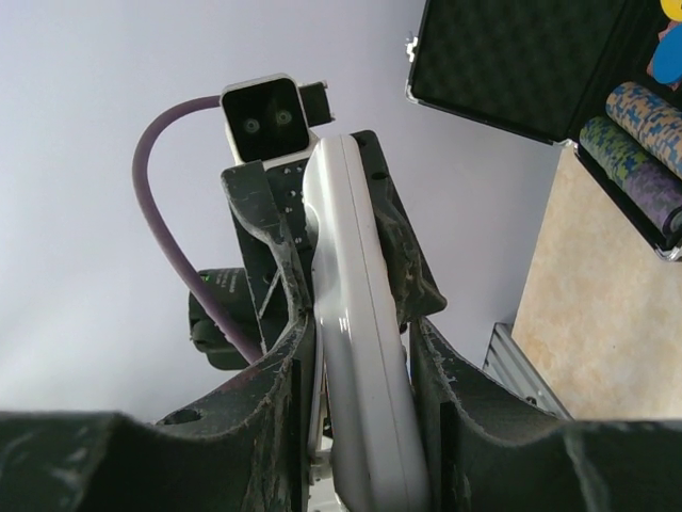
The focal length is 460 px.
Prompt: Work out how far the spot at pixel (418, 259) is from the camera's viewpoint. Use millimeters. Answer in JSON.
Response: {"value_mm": 144}

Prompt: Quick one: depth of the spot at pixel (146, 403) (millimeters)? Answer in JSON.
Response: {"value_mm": 786}

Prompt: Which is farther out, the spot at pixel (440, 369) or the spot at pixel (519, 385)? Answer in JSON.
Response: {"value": "spot at pixel (519, 385)"}

